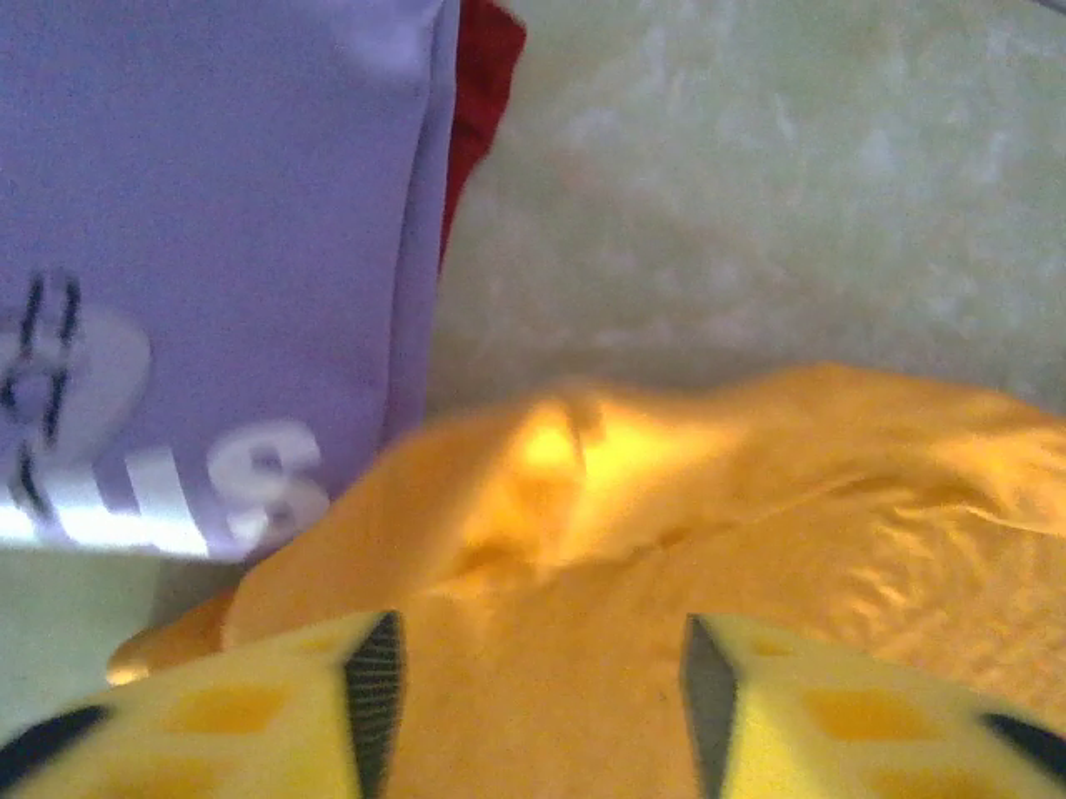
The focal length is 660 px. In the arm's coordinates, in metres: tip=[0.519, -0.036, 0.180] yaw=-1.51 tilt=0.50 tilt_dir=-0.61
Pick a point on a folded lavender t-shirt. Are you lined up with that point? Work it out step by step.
Folded lavender t-shirt: pixel (200, 250)
Where the gripper would land: (430, 459)
Gap right in the picture ~ -0.058 m
Gap up in the picture ~ 0.058 m
Picture right, in the arm's axes = (cos(yaw), sin(yaw)) = (cos(-1.51), sin(-1.51)) = (0.061, -0.998)
Picture up, in the arm's axes = (-sin(yaw), cos(yaw)) = (0.998, 0.061)
Move = gap right * picture right + gap up * picture up = -0.058 * (0.061, -0.998) + 0.058 * (0.998, 0.061) = (0.054, 0.061) m
New position = tip + move = (0.519, -0.036) + (0.054, 0.061) = (0.573, 0.025) m
Length of the move = sqrt(0.054**2 + 0.061**2) = 0.081 m
Lined up (within 0.02 m)? 0.081 >= 0.02, so no
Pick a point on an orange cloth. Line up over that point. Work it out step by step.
Orange cloth: pixel (700, 550)
Where the gripper would land: (430, 459)
Gap right in the picture ~ 0.122 m
Gap up in the picture ~ -0.057 m
Picture right, in the arm's axes = (cos(yaw), sin(yaw)) = (cos(-1.51), sin(-1.51)) = (0.061, -0.998)
Picture up, in the arm's axes = (-sin(yaw), cos(yaw)) = (0.998, 0.061)
Move = gap right * picture right + gap up * picture up = 0.122 * (0.061, -0.998) + (-0.057) * (0.998, 0.061) = (-0.049, -0.125) m
New position = tip + move = (0.519, -0.036) + (-0.049, -0.125) = (0.470, -0.161) m
Length of the move = sqrt((-0.049)**2 + (-0.125)**2) = 0.134 m
Lined up to begin with (within 0.02 m)? 0.134 >= 0.02, so no
